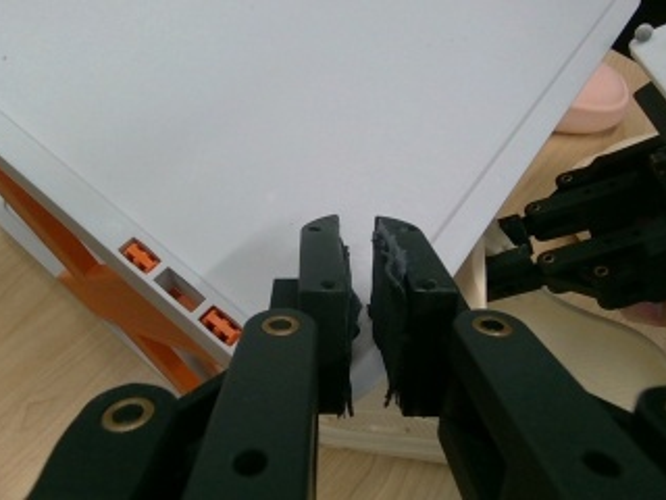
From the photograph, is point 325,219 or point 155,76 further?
point 155,76

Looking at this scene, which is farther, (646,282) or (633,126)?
(633,126)

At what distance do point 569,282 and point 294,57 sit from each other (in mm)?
145

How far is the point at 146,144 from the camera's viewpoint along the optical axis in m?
0.108

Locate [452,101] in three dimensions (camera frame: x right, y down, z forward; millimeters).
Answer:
(38, -48, 147)

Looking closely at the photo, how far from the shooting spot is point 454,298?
7.7 cm

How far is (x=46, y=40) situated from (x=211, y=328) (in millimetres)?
102

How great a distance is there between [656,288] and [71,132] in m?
0.206

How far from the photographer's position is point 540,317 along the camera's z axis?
12.35 inches

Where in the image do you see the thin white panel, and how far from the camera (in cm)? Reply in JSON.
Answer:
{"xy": [236, 126], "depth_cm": 11.9}

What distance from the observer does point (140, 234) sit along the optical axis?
0.349 feet

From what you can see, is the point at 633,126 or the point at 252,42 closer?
the point at 252,42

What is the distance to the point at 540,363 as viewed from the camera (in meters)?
0.065

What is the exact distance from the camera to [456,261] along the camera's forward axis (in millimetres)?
103

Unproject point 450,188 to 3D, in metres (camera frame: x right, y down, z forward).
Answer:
(0.031, -0.016, 0.122)

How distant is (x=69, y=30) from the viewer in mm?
130

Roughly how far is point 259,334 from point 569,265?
0.546 ft

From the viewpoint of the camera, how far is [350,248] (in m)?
0.103
